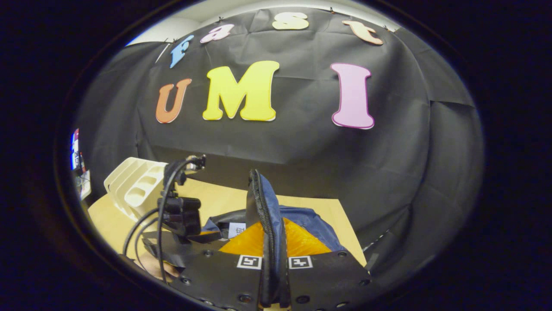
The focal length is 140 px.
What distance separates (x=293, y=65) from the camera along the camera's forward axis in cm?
42.9

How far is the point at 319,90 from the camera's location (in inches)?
17.28

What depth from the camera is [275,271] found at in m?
0.069

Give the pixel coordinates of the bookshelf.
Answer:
(133, 190)

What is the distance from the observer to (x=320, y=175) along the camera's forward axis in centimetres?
56.3

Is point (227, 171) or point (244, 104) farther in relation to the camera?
point (227, 171)

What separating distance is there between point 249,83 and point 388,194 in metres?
0.828

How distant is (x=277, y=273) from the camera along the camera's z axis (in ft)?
0.221

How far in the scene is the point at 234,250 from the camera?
84 mm

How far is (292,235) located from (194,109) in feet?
2.410

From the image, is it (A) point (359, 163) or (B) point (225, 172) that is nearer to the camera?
(A) point (359, 163)

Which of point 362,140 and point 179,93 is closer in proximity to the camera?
point 362,140

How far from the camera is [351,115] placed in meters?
0.430

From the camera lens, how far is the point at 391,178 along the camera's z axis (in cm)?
45.9

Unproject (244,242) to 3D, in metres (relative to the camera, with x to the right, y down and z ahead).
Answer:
(-0.023, 0.067, 0.097)

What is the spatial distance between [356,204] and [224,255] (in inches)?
25.65

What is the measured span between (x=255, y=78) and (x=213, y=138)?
356 millimetres

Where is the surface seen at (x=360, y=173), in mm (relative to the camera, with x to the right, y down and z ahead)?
(359, 25, 510)
